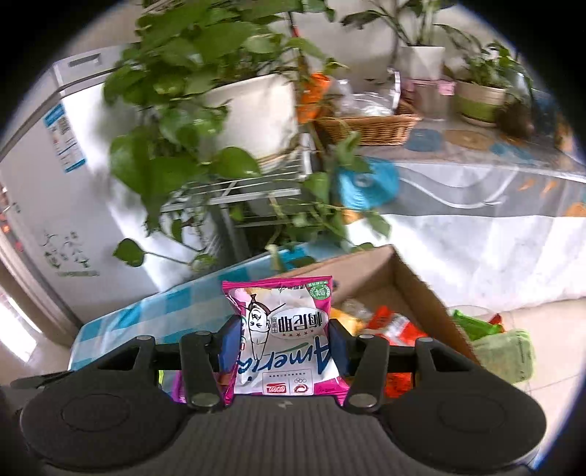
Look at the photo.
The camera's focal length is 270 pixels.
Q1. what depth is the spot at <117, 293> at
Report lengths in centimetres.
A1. 52.7 cm.

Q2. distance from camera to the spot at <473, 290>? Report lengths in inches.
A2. 20.6 in.

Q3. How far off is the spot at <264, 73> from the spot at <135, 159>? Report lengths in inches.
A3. 8.5 in.

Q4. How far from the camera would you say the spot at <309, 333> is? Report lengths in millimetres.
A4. 132 mm.

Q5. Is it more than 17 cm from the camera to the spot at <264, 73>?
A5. Yes.

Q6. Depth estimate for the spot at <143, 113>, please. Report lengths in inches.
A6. 16.8 in.

